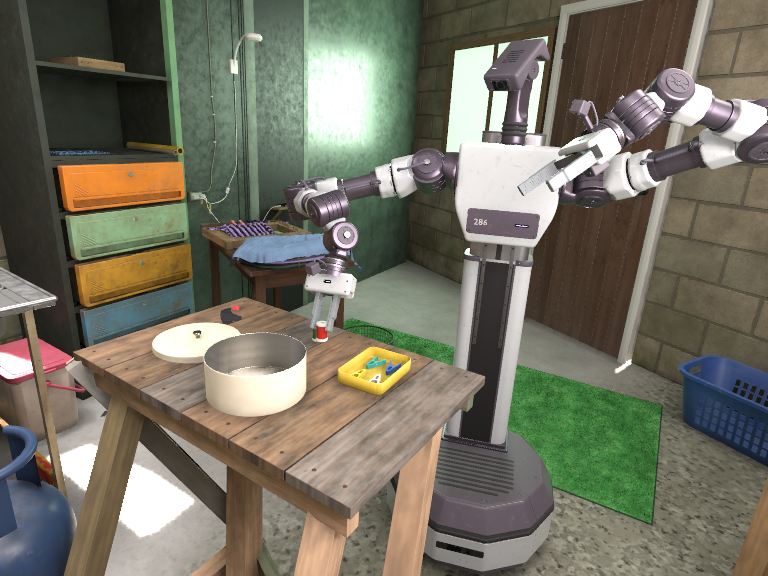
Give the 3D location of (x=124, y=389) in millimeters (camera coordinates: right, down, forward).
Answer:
(-555, 217, 1041)

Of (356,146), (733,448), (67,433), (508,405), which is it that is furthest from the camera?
(356,146)

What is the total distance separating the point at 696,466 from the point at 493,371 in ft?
3.792

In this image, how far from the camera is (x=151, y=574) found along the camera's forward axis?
1429 millimetres

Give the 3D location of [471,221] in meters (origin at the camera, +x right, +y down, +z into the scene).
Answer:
(0.230, -0.175, 1.280)

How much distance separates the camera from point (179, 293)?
8.387ft

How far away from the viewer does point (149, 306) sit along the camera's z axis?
241.8cm

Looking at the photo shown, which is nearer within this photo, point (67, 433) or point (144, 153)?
point (67, 433)

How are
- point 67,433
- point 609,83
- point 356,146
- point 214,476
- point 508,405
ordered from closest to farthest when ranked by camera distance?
1. point 508,405
2. point 214,476
3. point 67,433
4. point 609,83
5. point 356,146

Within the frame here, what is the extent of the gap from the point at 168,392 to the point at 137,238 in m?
1.572

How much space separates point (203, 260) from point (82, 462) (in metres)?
1.189

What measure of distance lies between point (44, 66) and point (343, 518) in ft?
6.824

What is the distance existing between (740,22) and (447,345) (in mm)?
2183

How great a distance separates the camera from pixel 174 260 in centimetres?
247.2

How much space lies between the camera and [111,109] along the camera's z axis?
8.400 feet

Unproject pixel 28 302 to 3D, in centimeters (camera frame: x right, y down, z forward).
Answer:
(-95.5, 3.9, 130.8)

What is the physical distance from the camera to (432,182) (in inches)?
50.24

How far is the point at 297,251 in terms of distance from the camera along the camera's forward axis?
1868 mm

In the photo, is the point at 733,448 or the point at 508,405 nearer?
the point at 508,405

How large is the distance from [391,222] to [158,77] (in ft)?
8.243

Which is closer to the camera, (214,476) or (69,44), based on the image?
(214,476)

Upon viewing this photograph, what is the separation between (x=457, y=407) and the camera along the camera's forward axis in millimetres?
986

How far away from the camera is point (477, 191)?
4.099 ft
